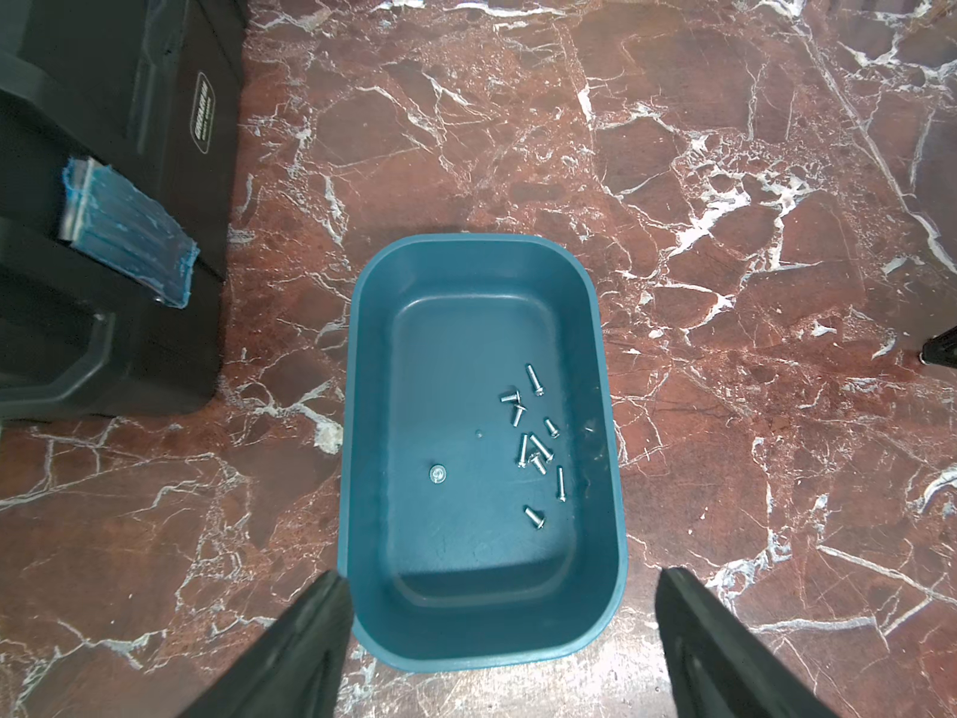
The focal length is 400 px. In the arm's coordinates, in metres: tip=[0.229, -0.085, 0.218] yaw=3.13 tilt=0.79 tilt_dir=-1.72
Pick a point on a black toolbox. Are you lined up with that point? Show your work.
Black toolbox: at (55, 78)
Spot straight below the gripper: (464, 524)
Error right in the picture ≈ -0.198 m
Error up in the picture ≈ 0.192 m
Picture right, in the arm's axes = (cos(yaw), sin(yaw)) = (cos(3.13), sin(3.13)) = (-1.000, 0.012)
Picture up, in the arm's axes = (-sin(yaw), cos(yaw)) = (-0.012, -1.000)
Move = error right * picture right + error up * picture up = -0.198 * (-1.000, 0.012) + 0.192 * (-0.012, -1.000) = (0.196, -0.194) m
Goal = tip + move = (0.229, -0.085) + (0.196, -0.194) = (0.425, -0.279) m
Length of the move = sqrt(0.196^2 + (-0.194)^2) = 0.276 m
Lined up (within 0.02 m)? 0.276 >= 0.02, so no
